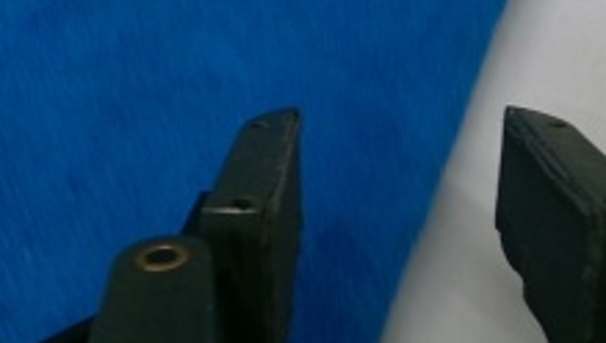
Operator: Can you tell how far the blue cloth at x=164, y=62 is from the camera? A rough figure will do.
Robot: Around 16 cm.
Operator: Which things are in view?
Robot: Dark gripper fingers, blue cloth, pale surface
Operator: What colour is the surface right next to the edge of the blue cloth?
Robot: White
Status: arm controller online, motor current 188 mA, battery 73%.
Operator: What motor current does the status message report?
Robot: 188 mA
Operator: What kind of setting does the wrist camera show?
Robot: It shows a close-up view of a fabric-like covering beside a plain pale surface.
